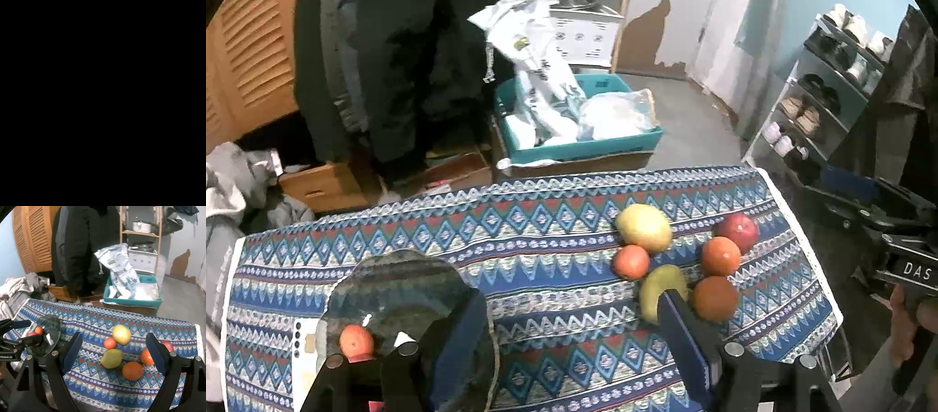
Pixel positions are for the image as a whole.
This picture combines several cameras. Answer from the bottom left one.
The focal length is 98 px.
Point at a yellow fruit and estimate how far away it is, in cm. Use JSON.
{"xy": [121, 334], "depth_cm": 32.6}
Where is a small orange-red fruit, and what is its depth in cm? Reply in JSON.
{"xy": [110, 343], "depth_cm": 32.7}
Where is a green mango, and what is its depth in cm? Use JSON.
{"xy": [112, 358], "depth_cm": 27.2}
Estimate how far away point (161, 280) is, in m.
1.052
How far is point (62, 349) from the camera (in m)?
0.076
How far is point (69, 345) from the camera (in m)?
0.083
